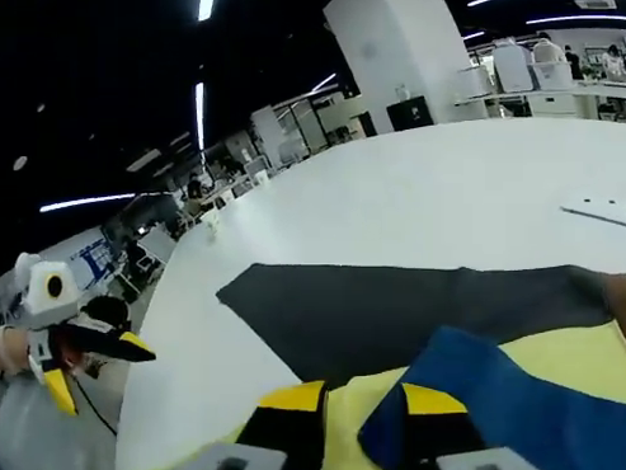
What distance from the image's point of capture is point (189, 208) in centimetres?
526.3

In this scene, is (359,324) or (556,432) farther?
(359,324)

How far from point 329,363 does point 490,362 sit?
111 mm

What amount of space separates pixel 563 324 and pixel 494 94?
7.692 ft

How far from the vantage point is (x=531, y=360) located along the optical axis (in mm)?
93

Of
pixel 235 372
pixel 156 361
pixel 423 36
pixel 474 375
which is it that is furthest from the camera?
pixel 423 36

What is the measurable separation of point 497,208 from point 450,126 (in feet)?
2.48

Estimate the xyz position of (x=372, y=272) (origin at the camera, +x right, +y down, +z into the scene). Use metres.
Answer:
(0.058, 0.036, 0.253)

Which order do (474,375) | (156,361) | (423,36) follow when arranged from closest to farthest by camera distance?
(474,375)
(156,361)
(423,36)

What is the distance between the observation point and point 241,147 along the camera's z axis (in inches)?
220.27

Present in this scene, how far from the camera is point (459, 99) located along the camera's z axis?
2.01 m

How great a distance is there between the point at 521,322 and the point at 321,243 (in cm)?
28.2

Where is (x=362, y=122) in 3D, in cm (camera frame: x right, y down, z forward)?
(60.3, -149.8, 327.4)

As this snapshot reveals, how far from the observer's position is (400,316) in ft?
0.60

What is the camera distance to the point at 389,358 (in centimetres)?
15.5

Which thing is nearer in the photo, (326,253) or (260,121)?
(326,253)

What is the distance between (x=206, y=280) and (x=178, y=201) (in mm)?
5729

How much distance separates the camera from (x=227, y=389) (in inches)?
7.72

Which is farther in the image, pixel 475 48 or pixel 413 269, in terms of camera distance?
pixel 475 48

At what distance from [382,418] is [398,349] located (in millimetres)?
62

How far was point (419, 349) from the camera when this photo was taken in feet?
0.49

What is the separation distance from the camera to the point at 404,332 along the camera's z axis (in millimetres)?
169

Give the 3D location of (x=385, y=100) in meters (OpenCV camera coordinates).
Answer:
(0.730, -1.490, 2.594)
